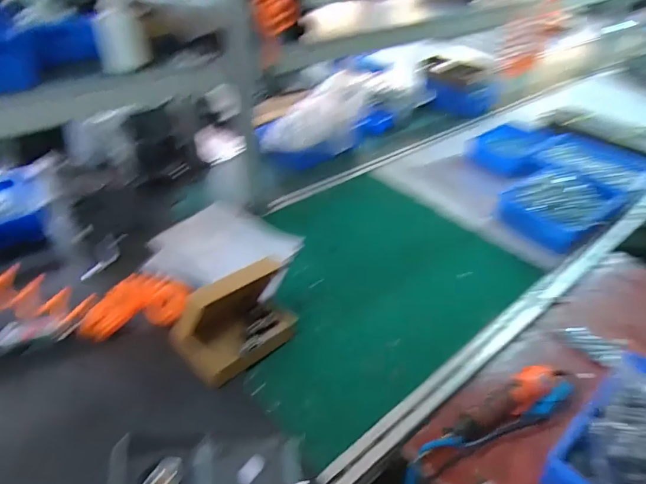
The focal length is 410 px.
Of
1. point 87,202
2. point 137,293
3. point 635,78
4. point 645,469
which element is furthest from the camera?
point 635,78

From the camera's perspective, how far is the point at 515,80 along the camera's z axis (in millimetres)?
2131

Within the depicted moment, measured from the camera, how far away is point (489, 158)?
1279mm

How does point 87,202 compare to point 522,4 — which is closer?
point 87,202

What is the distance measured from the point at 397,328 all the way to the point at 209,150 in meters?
0.80

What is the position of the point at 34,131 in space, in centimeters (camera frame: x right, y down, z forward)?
(-77.6, -29.8, 110.9)

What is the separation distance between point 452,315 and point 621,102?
5.258 ft

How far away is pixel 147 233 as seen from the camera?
1.07 m

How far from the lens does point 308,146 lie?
1.23 metres

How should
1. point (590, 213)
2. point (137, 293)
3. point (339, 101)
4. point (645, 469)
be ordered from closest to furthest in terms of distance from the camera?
point (645, 469) < point (137, 293) < point (590, 213) < point (339, 101)

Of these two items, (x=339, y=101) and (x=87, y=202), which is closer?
(x=87, y=202)

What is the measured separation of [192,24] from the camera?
0.80 metres

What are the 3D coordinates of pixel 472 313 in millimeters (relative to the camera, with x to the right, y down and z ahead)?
(395, 189, 1093)

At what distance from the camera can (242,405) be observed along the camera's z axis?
732 mm

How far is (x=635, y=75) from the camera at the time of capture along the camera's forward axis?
6.396ft

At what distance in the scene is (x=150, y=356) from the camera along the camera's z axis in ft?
2.30

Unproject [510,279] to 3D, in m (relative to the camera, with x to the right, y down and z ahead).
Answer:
(0.491, 0.098, 1.079)

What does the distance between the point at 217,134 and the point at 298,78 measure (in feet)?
1.94

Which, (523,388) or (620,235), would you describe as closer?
(523,388)

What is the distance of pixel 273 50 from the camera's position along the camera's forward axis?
92.6 centimetres

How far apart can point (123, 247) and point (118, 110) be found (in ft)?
1.35

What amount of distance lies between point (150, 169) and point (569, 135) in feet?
4.18

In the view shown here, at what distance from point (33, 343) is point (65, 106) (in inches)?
25.22
